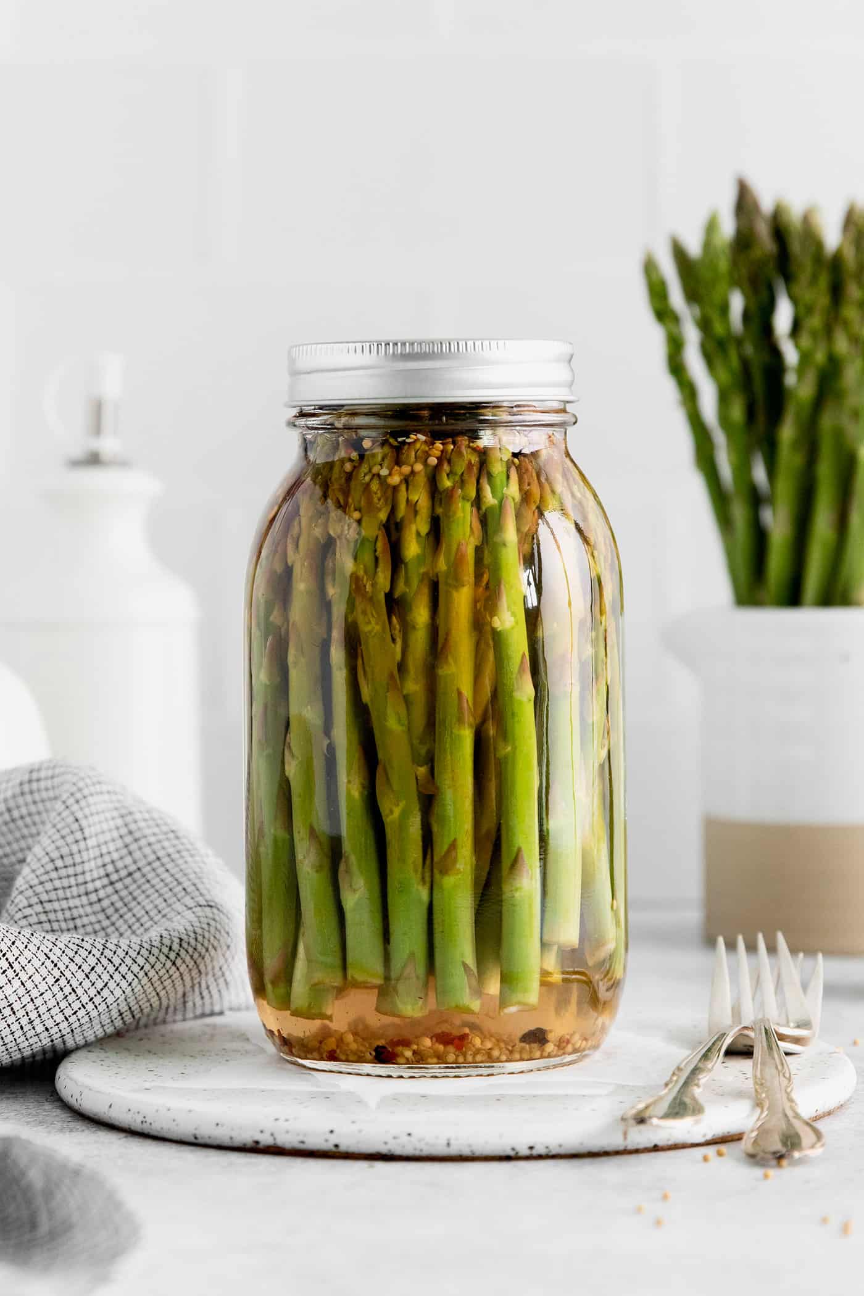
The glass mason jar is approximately 0.090 m in width.
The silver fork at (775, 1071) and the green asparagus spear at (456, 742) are 0.110 m apart.
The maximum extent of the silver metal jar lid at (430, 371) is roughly 0.069 m.
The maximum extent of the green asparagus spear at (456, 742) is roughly 0.137 m.
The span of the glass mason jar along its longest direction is 0.177 m.
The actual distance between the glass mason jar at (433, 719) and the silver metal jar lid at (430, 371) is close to 0.084 m.
